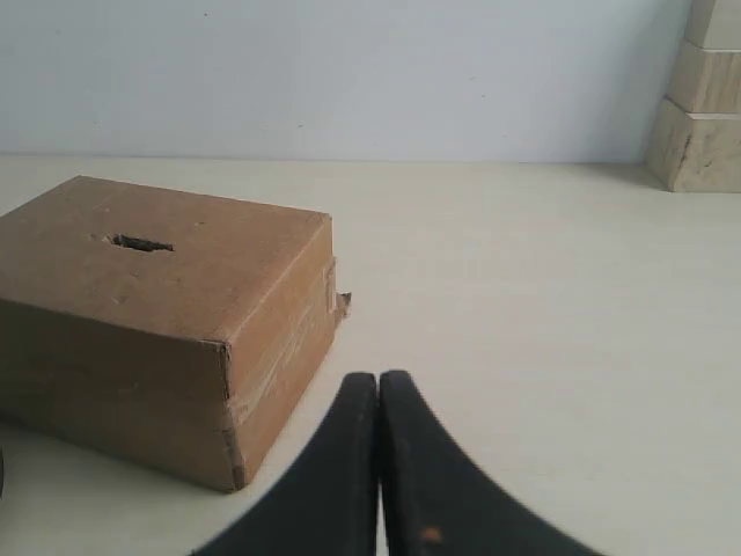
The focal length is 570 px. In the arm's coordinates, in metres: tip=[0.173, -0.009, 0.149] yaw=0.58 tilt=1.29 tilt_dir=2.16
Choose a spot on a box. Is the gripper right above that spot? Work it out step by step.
Box: pixel (152, 336)
Going straight down, the gripper lands: below the picture
Offset right in the picture ≈ -0.099 m
Offset up in the picture ≈ 0.114 m
Picture right, in the arm's axes = (cos(yaw), sin(yaw)) = (cos(0.58), sin(0.58)) = (0.836, 0.548)
Picture up, in the arm's axes = (-sin(yaw), cos(yaw)) = (-0.548, 0.836)
Move = offset right × picture right + offset up × picture up = -0.099 × (0.836, 0.548) + 0.114 × (-0.548, 0.836) = (-0.145, 0.041) m
Goal = tip + move = (0.173, -0.009) + (-0.145, 0.041) = (0.028, 0.032) m
Length of the move = √((-0.145)² + 0.041²) = 0.151 m
Lined up (within 0.02 m)? 0.151 ≥ 0.02, so no
